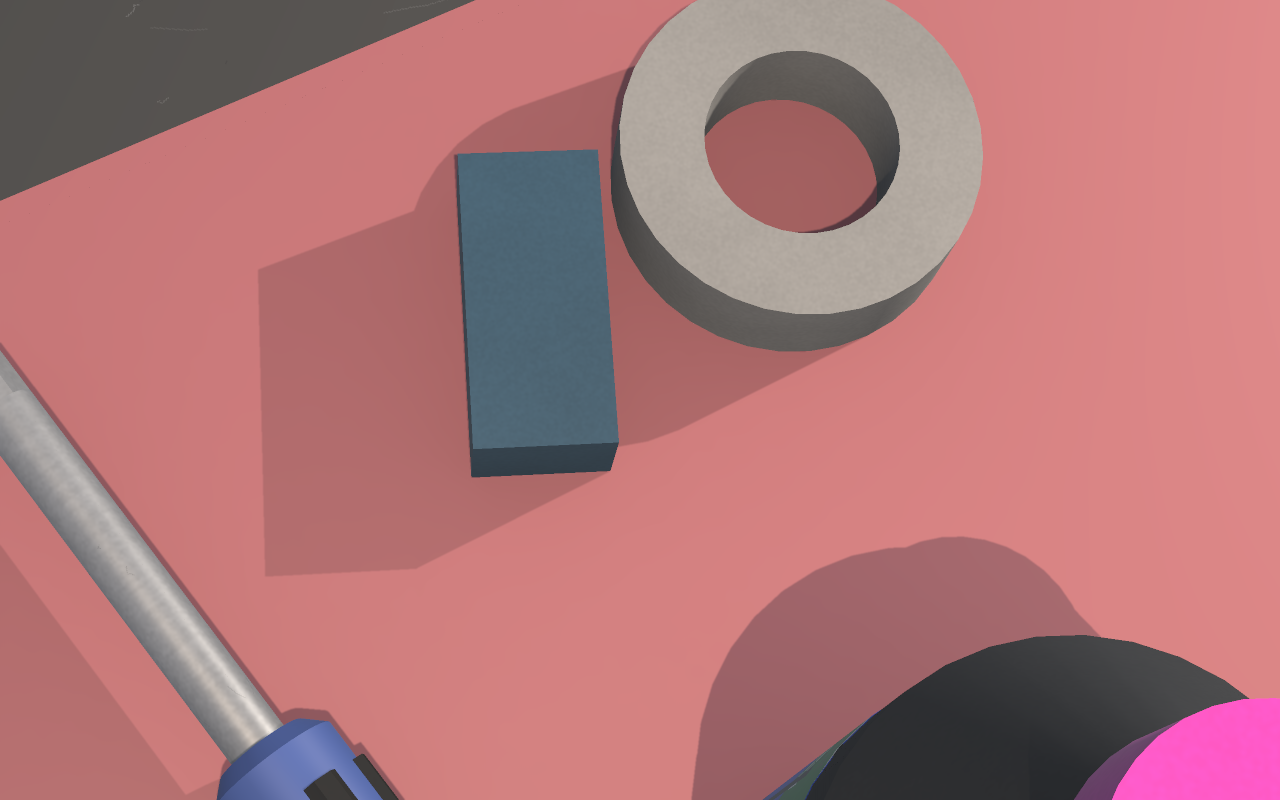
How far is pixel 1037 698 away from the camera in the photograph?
0.682 ft

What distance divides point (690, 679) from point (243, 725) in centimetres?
7.1

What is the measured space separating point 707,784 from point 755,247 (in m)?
0.09

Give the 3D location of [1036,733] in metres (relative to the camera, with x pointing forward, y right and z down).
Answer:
(0.201, 0.037, 0.031)

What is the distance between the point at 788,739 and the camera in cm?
33.9

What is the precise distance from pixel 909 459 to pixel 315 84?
0.12 meters

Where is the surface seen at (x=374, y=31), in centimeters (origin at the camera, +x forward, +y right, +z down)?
(69.0, -8.5, -11.8)

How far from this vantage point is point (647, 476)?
1.146 feet

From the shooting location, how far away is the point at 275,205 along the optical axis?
0.36 meters

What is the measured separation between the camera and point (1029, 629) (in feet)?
1.14

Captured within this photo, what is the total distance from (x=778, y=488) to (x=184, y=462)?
3.76 inches

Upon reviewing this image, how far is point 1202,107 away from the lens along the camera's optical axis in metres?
0.38

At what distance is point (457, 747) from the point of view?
33.4 cm

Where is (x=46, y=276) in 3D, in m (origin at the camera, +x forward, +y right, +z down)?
(0.350, -0.096, -0.020)

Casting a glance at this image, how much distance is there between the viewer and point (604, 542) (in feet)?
1.13

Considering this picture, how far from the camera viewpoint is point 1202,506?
0.36 m

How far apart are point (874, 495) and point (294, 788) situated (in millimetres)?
106

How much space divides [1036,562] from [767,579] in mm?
44
